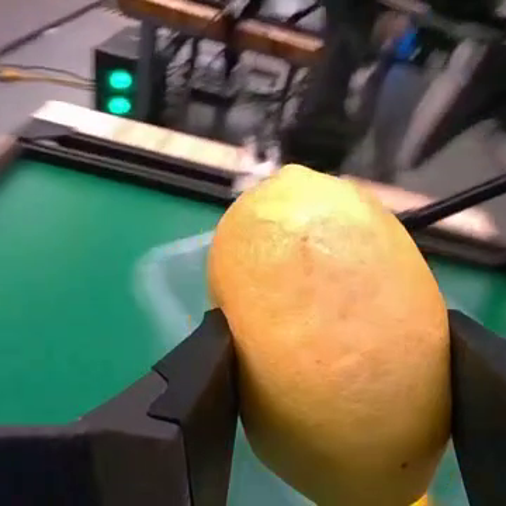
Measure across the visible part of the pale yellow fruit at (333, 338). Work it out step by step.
True size ≈ 4.4 cm
Edges: (240, 361), (446, 312)
Size in the image = √((446 − 240)² + (361 − 312)²) = 212 px
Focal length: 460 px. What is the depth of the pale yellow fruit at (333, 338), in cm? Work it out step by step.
Depth = focal length × true size ÷ size in the image = 460 × 4.4 ÷ 212 = 9.5 cm
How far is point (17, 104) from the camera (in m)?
2.356
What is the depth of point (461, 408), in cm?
8.7
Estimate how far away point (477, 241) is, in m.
0.706
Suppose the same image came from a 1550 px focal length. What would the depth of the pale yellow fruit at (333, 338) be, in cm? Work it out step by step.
Depth = focal length × true size ÷ size in the image = 1550 × 4.4 ÷ 212 = 32.2 cm
